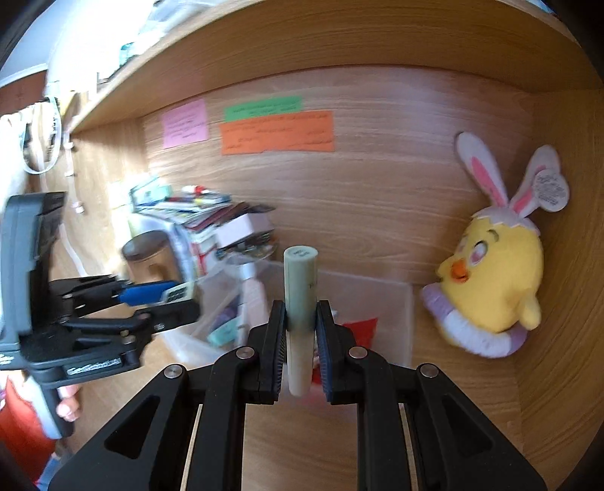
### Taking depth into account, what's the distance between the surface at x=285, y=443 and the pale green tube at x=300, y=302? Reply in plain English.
The straight-line distance between the surface at x=285, y=443 and the pale green tube at x=300, y=302 is 17.4cm.

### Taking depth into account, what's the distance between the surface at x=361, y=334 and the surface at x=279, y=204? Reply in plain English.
The straight-line distance between the surface at x=361, y=334 and the surface at x=279, y=204 is 25.4cm.

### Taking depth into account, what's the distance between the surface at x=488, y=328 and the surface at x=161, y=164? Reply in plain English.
The straight-line distance between the surface at x=488, y=328 and the surface at x=161, y=164 is 66.5cm.

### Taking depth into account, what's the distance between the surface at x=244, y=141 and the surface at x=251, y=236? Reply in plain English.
The straight-line distance between the surface at x=244, y=141 and the surface at x=251, y=236 is 16.7cm.

